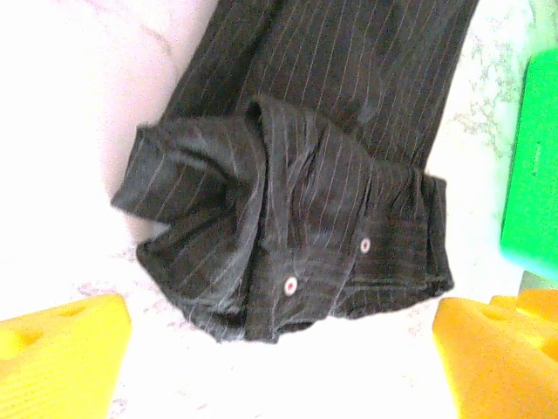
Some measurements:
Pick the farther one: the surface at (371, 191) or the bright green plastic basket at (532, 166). the bright green plastic basket at (532, 166)
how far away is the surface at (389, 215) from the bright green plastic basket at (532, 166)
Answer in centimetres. 32.0 centimetres
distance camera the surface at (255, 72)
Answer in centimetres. 20.1 centimetres
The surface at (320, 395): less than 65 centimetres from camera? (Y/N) Y
